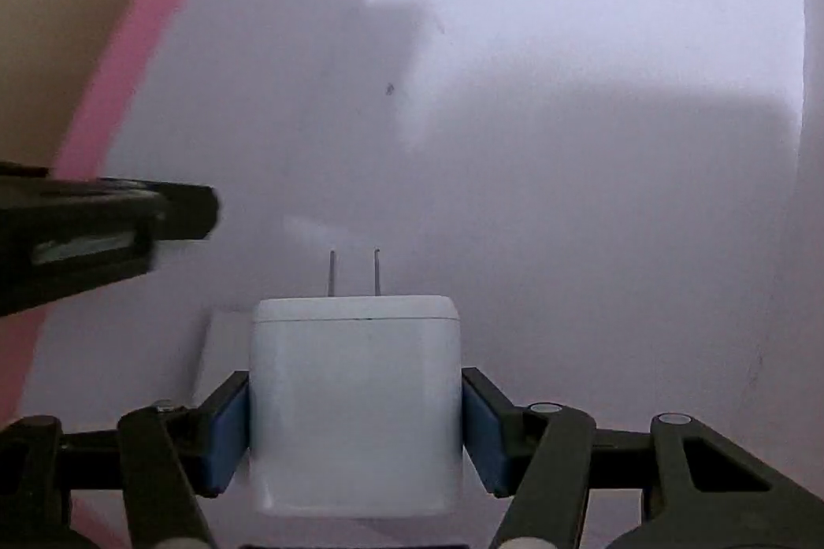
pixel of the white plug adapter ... (354, 405)
